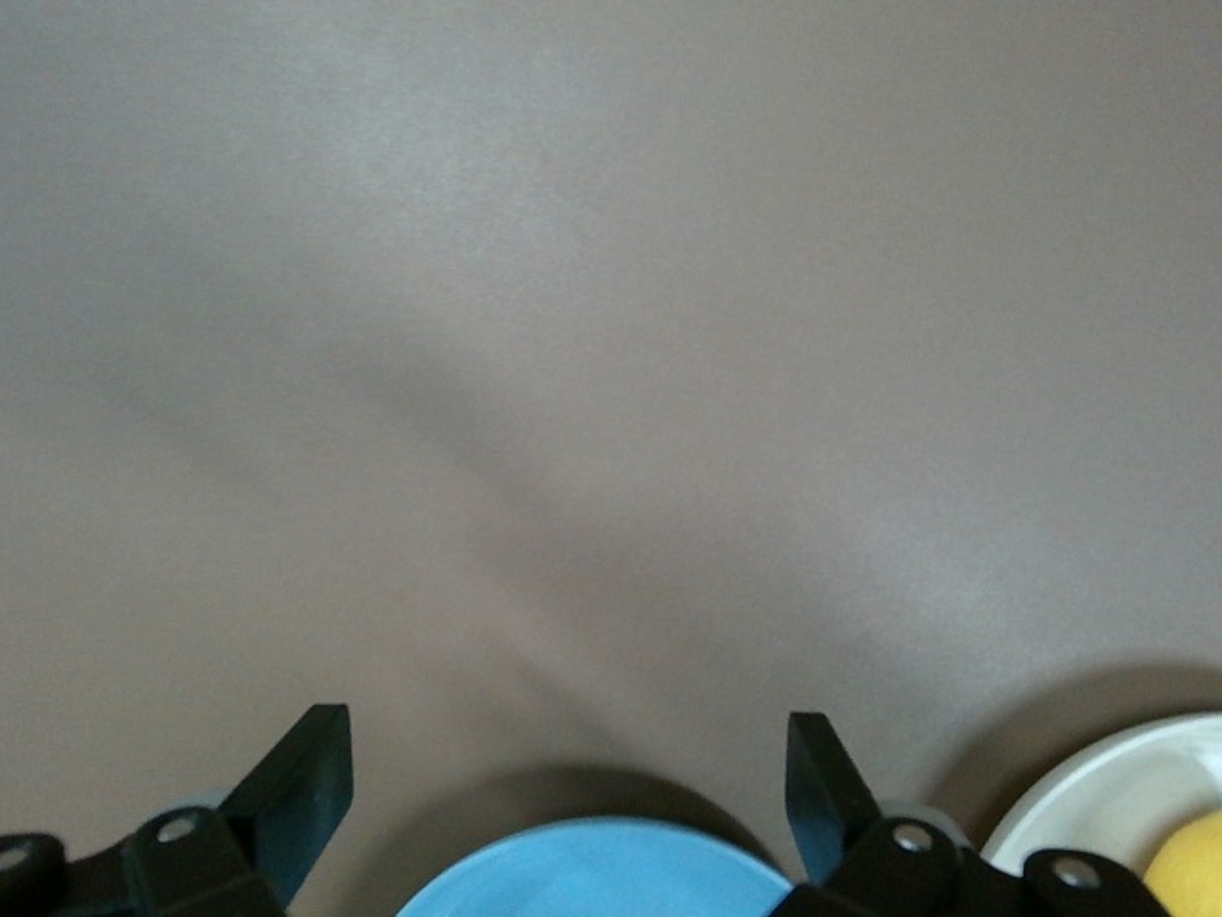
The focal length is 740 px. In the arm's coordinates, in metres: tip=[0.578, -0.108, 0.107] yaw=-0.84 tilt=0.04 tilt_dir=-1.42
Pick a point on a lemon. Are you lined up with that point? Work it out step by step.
Lemon: pixel (1186, 870)
Where the gripper would land: (580, 599)
Offset right in the picture ≈ 0.216 m
Offset up in the picture ≈ -0.097 m
Picture right, in the arm's axes = (cos(yaw), sin(yaw)) = (cos(-0.84), sin(-0.84)) = (0.667, -0.745)
Picture up, in the arm's axes = (-sin(yaw), cos(yaw)) = (0.745, 0.667)
Move = offset right × picture right + offset up × picture up = 0.216 × (0.667, -0.745) + (-0.097) × (0.745, 0.667) = (0.072, -0.226) m
Goal = tip + move = (0.578, -0.108) + (0.072, -0.226) = (0.650, -0.334) m
Length of the move = √(0.072² + (-0.226)²) = 0.237 m
Lined up (within 0.02 m)? 0.237 ≥ 0.02, so no
